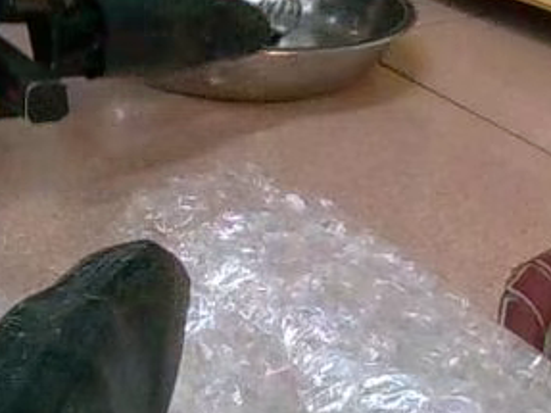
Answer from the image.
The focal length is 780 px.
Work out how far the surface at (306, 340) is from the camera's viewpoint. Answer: About 14.7 cm
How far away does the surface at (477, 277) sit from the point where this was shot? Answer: About 23.2 cm
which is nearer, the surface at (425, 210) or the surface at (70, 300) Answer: The surface at (70, 300)
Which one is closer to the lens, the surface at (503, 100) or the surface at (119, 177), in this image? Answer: The surface at (119, 177)
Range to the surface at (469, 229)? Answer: About 25.6 cm
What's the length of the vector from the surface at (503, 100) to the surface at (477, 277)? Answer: About 14.3 cm
